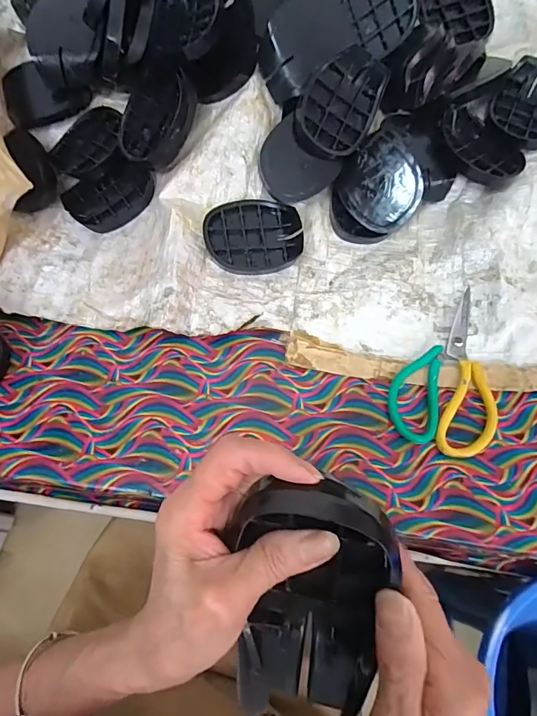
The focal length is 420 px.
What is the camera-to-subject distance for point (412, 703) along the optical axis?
18.9 centimetres

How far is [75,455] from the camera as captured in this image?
1.408 feet

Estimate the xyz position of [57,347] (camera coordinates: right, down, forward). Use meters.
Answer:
(-0.238, -0.012, 0.478)

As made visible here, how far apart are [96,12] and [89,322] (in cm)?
35.8

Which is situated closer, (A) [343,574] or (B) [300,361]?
(A) [343,574]

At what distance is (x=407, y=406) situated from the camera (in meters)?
0.440

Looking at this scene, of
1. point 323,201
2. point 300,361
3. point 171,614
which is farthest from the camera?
point 323,201

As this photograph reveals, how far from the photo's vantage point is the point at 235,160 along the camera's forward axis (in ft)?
1.704

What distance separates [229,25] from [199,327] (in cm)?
34.4

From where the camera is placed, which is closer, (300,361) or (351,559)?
(351,559)

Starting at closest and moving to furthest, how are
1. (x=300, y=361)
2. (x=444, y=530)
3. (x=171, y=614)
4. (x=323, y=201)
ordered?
(x=171, y=614), (x=444, y=530), (x=300, y=361), (x=323, y=201)

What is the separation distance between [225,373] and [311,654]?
280mm

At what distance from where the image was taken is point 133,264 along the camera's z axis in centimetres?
51.8

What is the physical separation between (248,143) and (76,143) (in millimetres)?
251

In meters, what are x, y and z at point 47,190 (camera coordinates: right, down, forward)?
(-0.290, -0.220, 0.555)

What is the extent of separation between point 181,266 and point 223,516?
331mm

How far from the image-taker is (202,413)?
443 millimetres

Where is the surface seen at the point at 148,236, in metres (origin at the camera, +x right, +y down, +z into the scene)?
(-0.150, -0.152, 0.531)

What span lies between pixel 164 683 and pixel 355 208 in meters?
0.485

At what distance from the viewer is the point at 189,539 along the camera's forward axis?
203 millimetres

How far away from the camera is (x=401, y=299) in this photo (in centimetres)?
49.1

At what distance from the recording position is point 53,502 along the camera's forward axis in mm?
489

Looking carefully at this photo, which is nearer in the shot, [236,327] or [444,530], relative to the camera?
[444,530]
